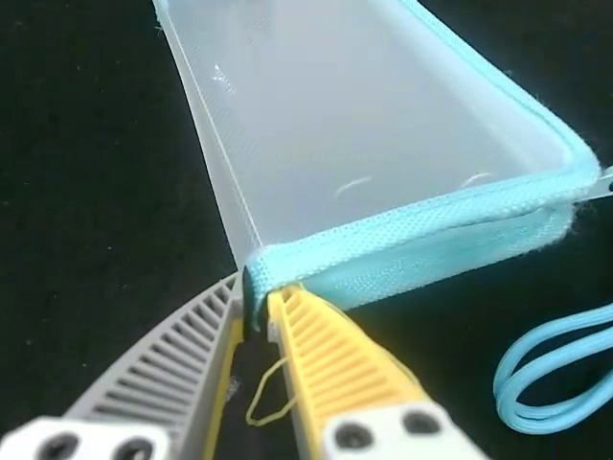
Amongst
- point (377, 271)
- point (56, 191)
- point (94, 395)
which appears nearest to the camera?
point (94, 395)

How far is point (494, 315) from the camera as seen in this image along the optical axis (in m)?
0.198

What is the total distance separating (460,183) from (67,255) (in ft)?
0.584

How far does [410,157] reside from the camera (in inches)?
8.19

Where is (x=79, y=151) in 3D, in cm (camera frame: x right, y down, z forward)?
(-10.7, -3.6, 21.6)

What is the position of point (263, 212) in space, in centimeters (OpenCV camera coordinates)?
(-1.4, -0.5, 19.8)

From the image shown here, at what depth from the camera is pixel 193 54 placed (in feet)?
0.821

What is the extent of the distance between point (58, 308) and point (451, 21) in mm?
276

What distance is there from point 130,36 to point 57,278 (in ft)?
0.477

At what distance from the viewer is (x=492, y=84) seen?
0.194 meters

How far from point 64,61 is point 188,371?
8.68 inches

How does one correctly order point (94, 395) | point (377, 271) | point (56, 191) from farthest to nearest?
point (56, 191), point (377, 271), point (94, 395)

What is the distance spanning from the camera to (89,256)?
0.195 metres

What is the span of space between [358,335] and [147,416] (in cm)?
4.7

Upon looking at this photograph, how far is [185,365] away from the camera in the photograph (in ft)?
0.289

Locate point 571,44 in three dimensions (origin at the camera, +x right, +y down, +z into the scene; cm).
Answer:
(17.7, -11.6, 28.0)

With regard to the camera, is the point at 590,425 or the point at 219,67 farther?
the point at 219,67

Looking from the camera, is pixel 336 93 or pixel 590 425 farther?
pixel 336 93

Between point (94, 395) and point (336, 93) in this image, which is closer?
point (94, 395)

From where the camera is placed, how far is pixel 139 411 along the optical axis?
77 millimetres

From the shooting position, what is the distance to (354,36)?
9.59 inches

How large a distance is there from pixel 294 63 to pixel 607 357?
0.688 feet

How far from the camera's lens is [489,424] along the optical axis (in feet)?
0.582
